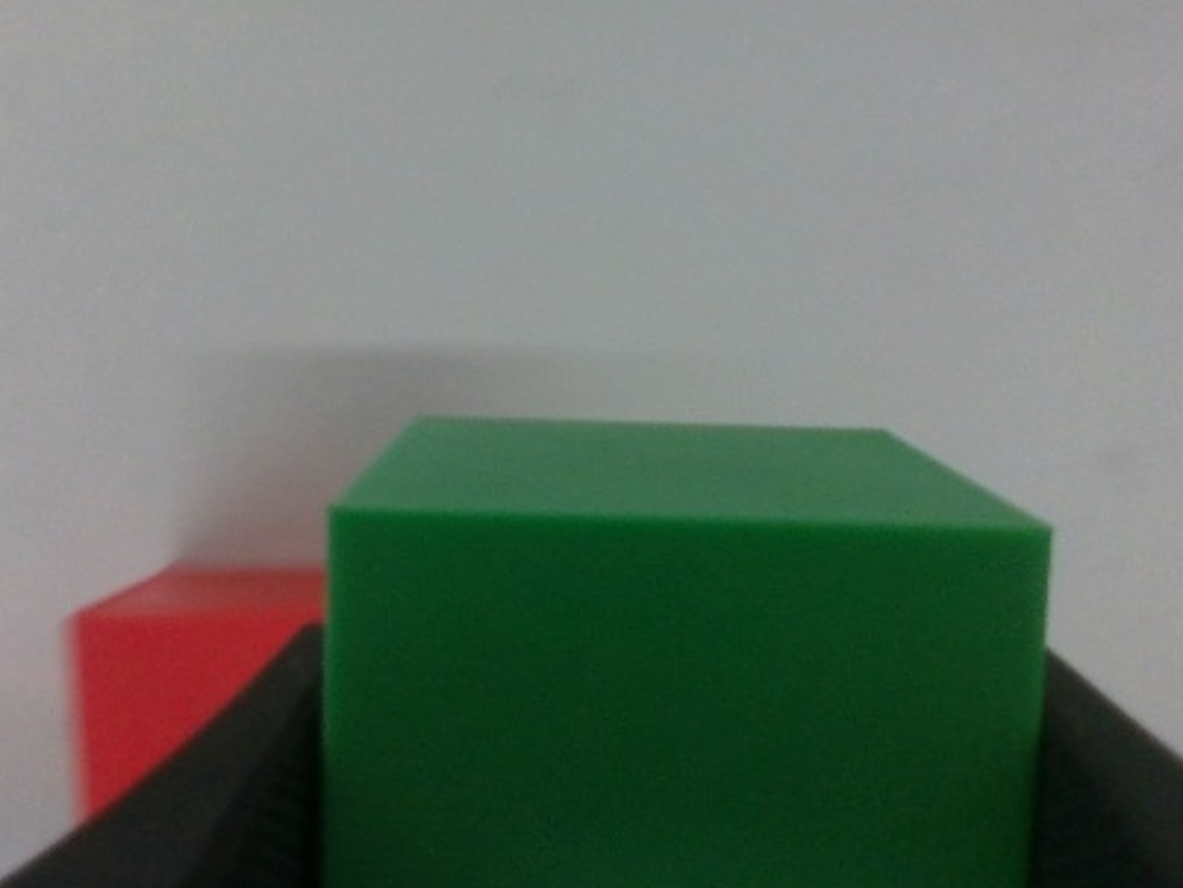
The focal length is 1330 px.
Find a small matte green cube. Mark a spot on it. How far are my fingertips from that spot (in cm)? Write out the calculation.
Where the fingertips would meet: pixel (642, 739), depth ~ 11.9 cm
Small matte green cube: pixel (687, 624), depth ~ 9.1 cm
Ahead = object depth - fingertip depth = 9.1 - 11.9 = -2.8 cm
Right of the fingertips ~ 0.1 cm
Down from the fingertips ~ -1.5 cm
Total distance = sqrt(ahead**2 + right**2 + down**2) = sqrt((-2.8)**2 + 0.1**2 + (-1.5)**2) = 3.2 cm
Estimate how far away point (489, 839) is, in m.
0.093
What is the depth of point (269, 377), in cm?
27.0
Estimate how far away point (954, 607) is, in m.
0.095
